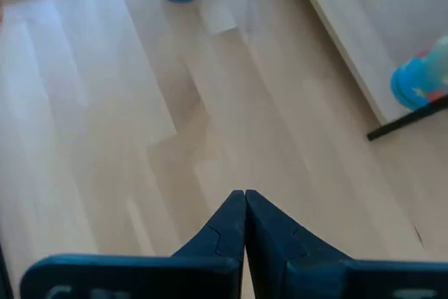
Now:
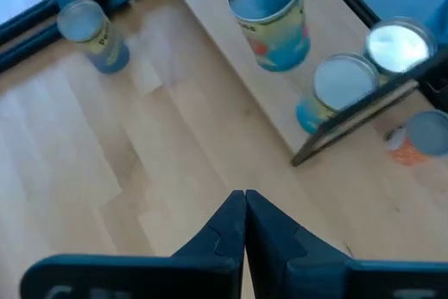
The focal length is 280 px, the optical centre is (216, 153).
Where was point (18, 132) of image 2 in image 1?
[53, 43]
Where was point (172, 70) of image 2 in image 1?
[248, 14]
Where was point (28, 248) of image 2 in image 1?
[50, 181]
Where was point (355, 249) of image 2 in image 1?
[424, 234]
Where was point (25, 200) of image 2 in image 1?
[52, 124]
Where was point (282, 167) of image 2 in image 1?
[357, 138]
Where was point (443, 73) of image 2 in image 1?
out of view
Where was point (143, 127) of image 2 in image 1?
[210, 68]
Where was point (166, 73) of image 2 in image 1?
[241, 16]
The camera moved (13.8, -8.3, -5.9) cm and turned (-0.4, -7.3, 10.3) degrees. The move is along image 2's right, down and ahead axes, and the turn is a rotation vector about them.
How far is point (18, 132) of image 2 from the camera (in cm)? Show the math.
Same point in image 1: (53, 43)
Lens distortion: small
Corrected for the turn = (53, 43) rotated by (0.4, 7.3, -10.3) degrees = (82, 74)
Disparity in x = 82 − 18 = 64 px
Pixels from centre = 82 − 216 = -134 px
Depth = (focal length × move right − pixels from centre × move ahead) ÷ disparity = (280 × 13.8 − (-134) × (-5.9)) ÷ 64 = (3864 − 790.6) ÷ 64 = 3073.4 ÷ 64 = 48.0 cm
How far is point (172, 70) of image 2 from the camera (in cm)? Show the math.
Same point in image 1: (248, 14)
Lens distortion: small
Corrected for the turn = (248, 14) rotated by (0.4, 7.3, -10.3) degrees = (258, 2)
Disparity in x = 258 − 172 = 86 px
Pixels from centre = 258 − 216 = 42 px
Depth = (focal length × move right − pixels from centre × move ahead) ÷ disparity = (280 × 13.8 − 42 × (-5.9)) ÷ 86 = (3864 − (-247.8)) ÷ 86 = 4111.8 ÷ 86 = 47.8 cm
